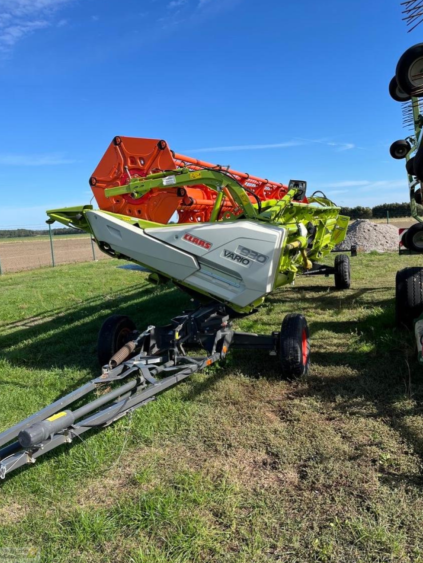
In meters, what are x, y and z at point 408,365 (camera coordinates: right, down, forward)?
(1.85, 0.78, 3.85)

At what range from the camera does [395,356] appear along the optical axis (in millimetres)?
4341

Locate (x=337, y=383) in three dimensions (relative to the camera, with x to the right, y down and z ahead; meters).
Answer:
(1.19, 0.96, 3.89)

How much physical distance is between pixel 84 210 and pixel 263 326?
9.67 ft

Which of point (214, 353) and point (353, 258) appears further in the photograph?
point (353, 258)

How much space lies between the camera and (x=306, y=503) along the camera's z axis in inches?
94.4

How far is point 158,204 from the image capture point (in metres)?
4.78

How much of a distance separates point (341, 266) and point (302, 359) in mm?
4780

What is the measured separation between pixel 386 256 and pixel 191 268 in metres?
11.3

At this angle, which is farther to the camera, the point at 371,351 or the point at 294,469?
the point at 371,351

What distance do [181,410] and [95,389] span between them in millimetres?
1001

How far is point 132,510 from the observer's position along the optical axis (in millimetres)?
2406

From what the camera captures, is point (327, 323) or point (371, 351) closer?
point (371, 351)

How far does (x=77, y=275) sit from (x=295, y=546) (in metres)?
12.9

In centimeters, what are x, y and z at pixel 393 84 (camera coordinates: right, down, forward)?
(189, -206, 416)

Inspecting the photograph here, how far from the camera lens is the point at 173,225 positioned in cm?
439

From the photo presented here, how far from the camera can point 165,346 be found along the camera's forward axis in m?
4.22

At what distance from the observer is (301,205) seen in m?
5.51

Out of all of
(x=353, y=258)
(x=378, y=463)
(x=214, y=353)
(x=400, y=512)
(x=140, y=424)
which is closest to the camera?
(x=400, y=512)

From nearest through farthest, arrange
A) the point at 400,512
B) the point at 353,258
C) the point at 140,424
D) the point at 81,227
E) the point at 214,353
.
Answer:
1. the point at 400,512
2. the point at 140,424
3. the point at 214,353
4. the point at 81,227
5. the point at 353,258

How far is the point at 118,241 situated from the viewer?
4.57m

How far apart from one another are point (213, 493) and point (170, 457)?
52cm

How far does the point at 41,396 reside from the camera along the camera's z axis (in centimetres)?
408
